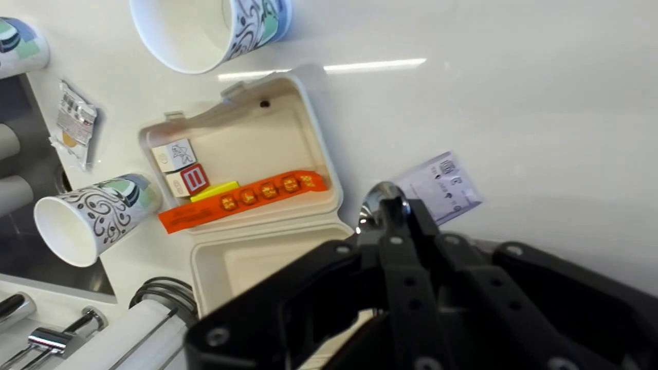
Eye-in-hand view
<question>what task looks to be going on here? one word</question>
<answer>Tidying</answer>
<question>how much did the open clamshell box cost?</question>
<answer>Can't tell from the photo.</answer>
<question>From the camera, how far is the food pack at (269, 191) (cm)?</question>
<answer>That's 41.5 cm.</answer>
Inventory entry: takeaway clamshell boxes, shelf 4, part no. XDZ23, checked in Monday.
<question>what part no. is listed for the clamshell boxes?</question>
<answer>The part number is XDZ23.</answer>
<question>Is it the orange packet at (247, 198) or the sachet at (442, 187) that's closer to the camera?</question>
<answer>Pretty sure it's the sachet.</answer>
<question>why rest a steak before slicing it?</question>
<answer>Resting helps the meat hold on to its juices when it's cut.</answer>
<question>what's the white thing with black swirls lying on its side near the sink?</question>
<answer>It's a disposable paper cup.</answer>
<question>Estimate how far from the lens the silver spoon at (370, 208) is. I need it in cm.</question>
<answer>Around 17.6 cm.</answer>
